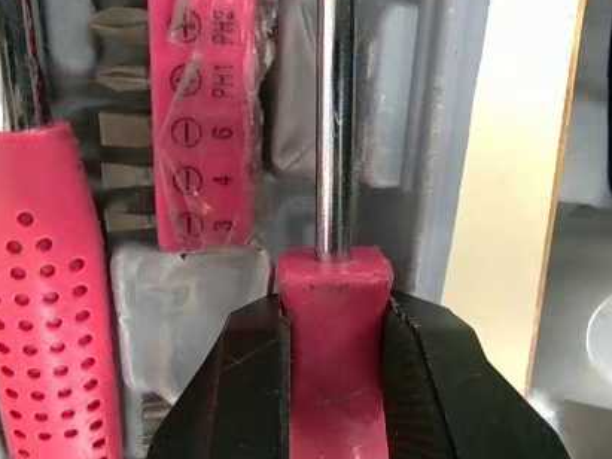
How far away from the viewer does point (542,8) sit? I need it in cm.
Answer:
About 11.9 cm.
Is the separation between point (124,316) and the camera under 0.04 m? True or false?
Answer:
False.
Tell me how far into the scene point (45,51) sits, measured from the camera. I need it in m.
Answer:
About 0.089 m.
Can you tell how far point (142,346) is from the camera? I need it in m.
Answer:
About 0.104 m.
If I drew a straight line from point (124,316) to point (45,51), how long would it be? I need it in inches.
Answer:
About 1.8 in.
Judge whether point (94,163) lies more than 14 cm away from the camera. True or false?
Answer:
False.
